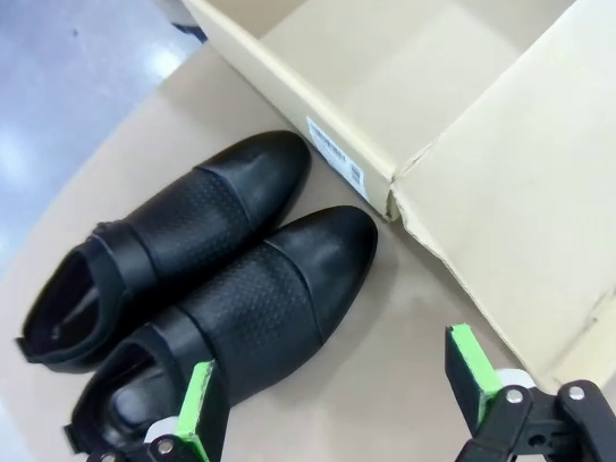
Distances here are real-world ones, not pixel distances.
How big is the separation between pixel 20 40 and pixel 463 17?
8.035 feet

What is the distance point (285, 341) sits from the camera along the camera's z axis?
27.8 centimetres

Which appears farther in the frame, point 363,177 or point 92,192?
point 92,192

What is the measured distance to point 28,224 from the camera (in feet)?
4.993

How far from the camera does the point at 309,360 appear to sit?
1.046 ft

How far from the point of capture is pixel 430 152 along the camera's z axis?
0.199m

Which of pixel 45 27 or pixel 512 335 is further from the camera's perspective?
pixel 45 27

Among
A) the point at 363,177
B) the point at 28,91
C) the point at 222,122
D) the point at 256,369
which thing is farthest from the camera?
the point at 28,91

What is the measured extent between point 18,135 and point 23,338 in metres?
1.889

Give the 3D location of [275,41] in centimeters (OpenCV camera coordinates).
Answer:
(-3.1, -18.1, 36.5)

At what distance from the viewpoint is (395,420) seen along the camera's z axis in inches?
11.72

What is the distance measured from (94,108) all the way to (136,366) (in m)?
1.603

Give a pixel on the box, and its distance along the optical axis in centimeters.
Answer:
[413, 44], 33.9 centimeters

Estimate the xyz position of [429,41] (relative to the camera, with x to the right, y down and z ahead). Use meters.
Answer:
(0.111, -0.171, 0.336)

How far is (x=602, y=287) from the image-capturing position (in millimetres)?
267

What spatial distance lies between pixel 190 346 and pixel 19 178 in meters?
1.858

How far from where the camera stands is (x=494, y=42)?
0.325 meters

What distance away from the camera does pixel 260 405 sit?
1.052 ft
